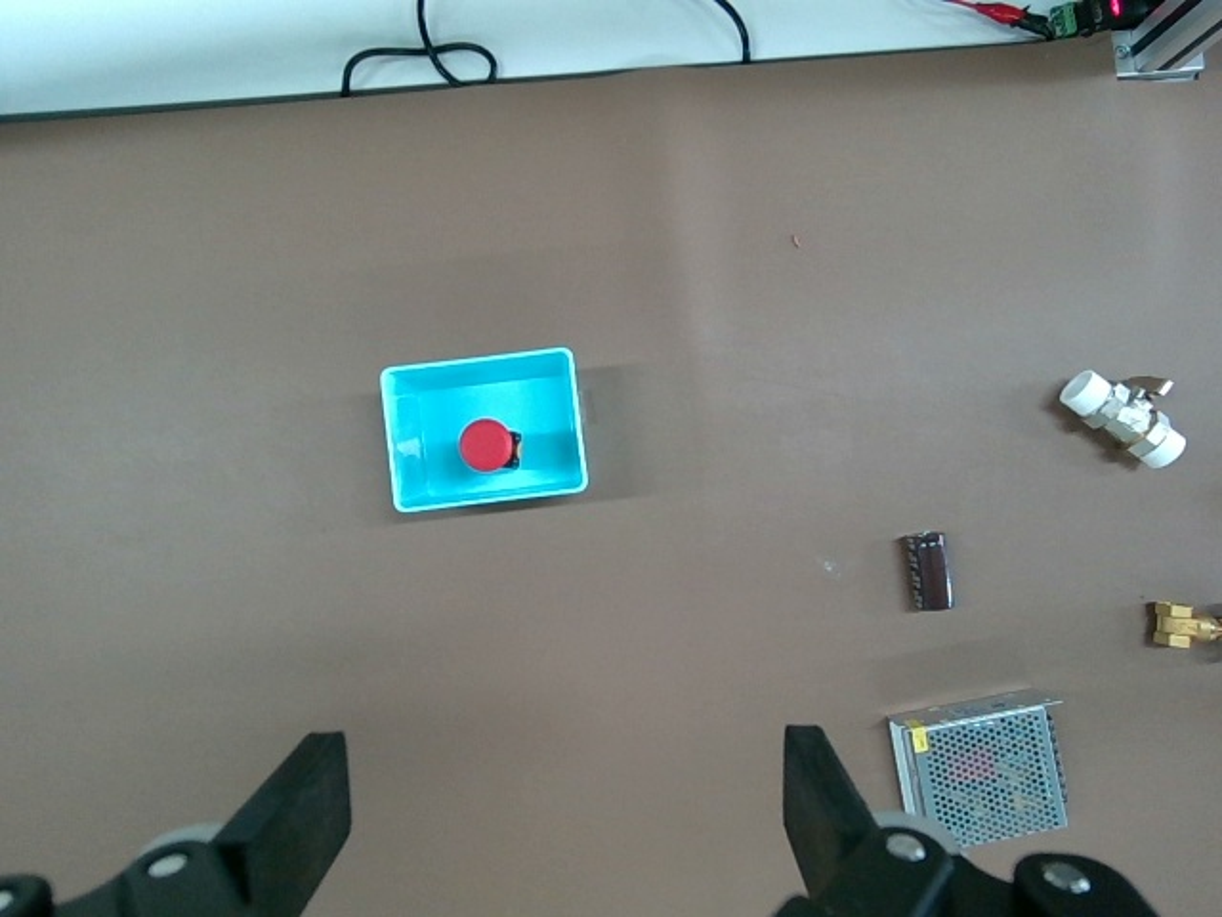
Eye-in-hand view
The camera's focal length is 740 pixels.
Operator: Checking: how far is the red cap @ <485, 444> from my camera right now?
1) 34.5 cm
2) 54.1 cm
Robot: 2
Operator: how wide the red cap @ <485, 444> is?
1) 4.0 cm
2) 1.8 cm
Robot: 1
